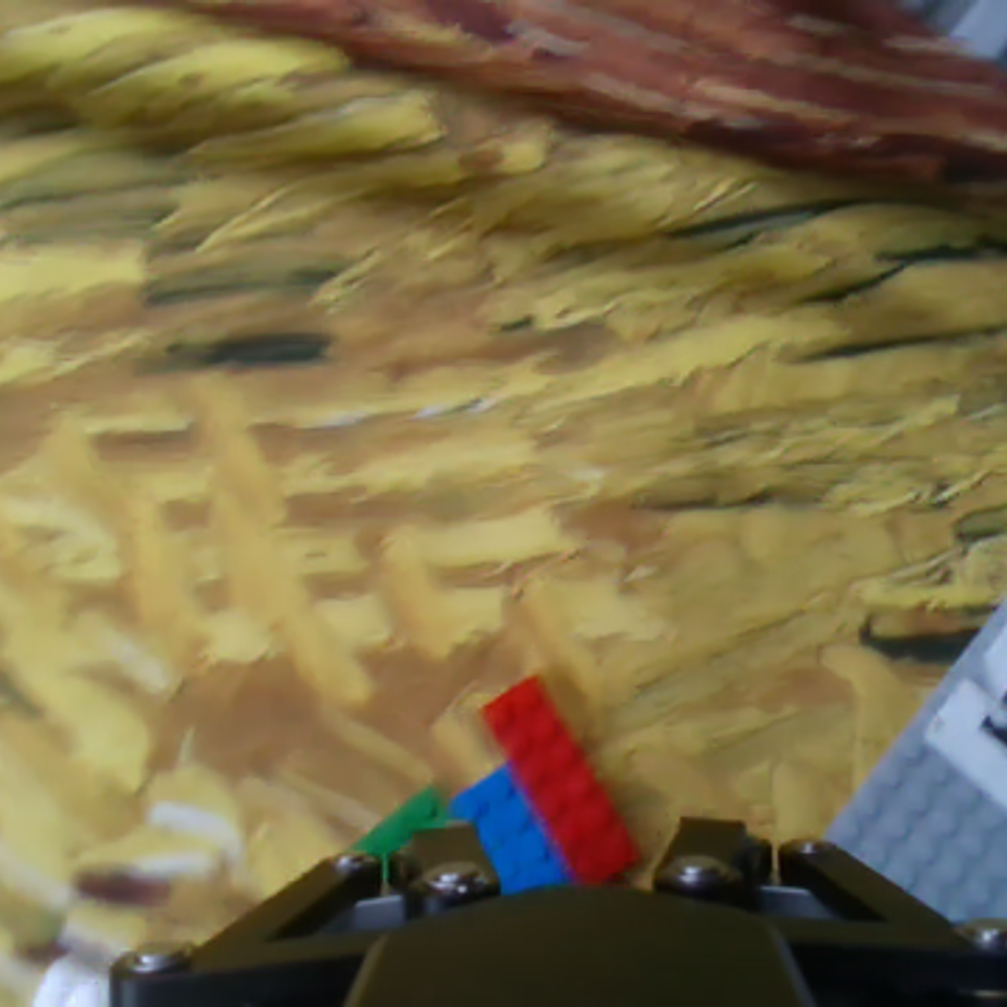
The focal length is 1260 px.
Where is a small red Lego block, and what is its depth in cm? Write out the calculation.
Position in the image: (549, 765)
Edge pixels: (529, 802), (589, 767)
Size in pixels = sqrt((589 - 529)^2 + (802 - 767)^2) = 69 px
True size: about 1.6 cm
Depth = focal length * true size / size in pixels = 1260 * 1.6 / 69 = 29.2 cm
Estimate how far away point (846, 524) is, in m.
0.306
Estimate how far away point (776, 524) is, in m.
0.307
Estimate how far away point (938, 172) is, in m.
0.314
